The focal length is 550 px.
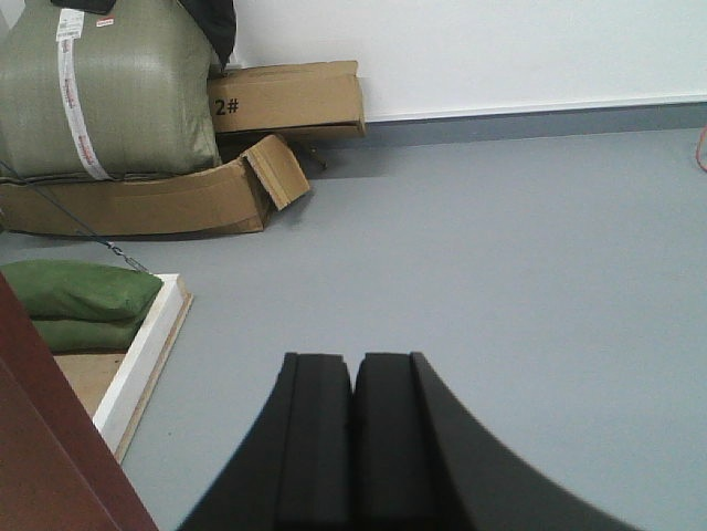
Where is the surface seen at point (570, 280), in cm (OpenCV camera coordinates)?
(58.6, 8.7, 148.9)

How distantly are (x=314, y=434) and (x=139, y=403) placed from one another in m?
1.31

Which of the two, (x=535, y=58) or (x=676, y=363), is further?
(x=535, y=58)

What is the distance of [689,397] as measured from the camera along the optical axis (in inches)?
45.78

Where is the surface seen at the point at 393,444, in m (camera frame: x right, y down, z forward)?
(0.008, 0.037, 0.103)

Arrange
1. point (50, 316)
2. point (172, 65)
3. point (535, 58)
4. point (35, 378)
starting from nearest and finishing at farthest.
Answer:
point (35, 378), point (50, 316), point (172, 65), point (535, 58)

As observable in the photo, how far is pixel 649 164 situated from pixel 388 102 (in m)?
0.95

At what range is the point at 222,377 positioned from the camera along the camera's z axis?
1.33 meters

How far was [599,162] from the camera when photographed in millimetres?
1962

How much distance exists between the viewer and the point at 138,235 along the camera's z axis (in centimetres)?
185.5

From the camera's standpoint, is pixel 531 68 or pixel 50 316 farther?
pixel 531 68

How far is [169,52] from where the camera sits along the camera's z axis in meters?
1.60

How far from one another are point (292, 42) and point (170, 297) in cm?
106.0

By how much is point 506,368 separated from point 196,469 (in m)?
0.71

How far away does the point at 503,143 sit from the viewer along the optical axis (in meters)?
2.14

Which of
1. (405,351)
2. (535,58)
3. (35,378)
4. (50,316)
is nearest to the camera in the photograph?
(35,378)

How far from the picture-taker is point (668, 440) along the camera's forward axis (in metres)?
1.09

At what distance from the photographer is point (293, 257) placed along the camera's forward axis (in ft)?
5.55

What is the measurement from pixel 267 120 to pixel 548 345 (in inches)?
44.40

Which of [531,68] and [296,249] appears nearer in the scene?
[296,249]

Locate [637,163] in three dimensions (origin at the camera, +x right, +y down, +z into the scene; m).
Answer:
(0.993, -0.297, 1.931)

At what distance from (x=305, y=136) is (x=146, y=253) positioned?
2.182ft

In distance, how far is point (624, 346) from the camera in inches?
50.82
